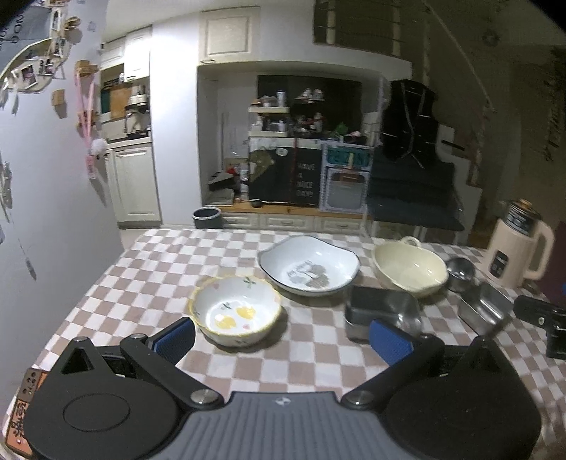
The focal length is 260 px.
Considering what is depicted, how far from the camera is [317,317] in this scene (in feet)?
1.499

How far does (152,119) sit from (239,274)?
2022 mm

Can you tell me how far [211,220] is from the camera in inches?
82.14

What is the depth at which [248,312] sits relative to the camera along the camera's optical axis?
0.454m

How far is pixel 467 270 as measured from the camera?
547 millimetres

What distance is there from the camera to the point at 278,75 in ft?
6.484

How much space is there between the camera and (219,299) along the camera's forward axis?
467mm

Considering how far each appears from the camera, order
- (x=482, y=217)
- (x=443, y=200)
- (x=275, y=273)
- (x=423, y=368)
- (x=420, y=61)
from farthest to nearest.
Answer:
1. (x=482, y=217)
2. (x=443, y=200)
3. (x=420, y=61)
4. (x=275, y=273)
5. (x=423, y=368)

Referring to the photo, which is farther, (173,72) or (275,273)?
(173,72)

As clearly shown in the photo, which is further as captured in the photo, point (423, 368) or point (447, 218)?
point (447, 218)

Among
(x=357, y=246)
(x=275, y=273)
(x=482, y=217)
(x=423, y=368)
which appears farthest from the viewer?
(x=482, y=217)

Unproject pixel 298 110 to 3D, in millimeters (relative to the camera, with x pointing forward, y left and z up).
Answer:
(1977, -141, 1238)

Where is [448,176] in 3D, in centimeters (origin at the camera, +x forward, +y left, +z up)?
(187.5, -144.3, 70.5)

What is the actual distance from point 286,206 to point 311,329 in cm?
194.1

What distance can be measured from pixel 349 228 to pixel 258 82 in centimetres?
158.2

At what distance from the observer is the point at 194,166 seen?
6.739 feet

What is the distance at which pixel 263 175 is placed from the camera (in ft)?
7.164

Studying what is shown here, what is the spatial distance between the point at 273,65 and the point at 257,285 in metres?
2.029

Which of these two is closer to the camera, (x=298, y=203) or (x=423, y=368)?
(x=423, y=368)

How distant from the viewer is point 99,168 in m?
0.943

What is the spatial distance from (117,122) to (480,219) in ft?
13.731

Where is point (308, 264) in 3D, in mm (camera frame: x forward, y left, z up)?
(604, -60, -15)

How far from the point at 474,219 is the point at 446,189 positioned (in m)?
0.545
